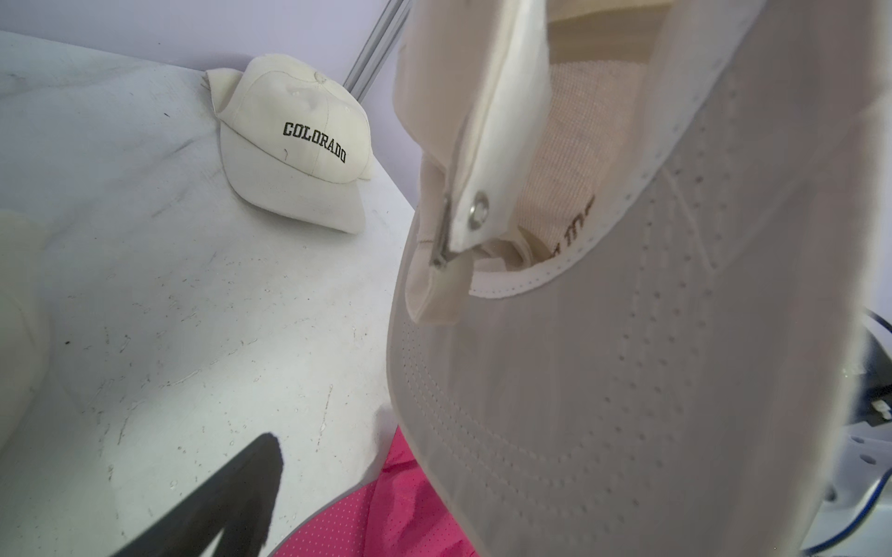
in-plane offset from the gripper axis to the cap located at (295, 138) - left by 17.0 centimeters and up by 5.6 centimeters
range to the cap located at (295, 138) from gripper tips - 38.4 centimeters
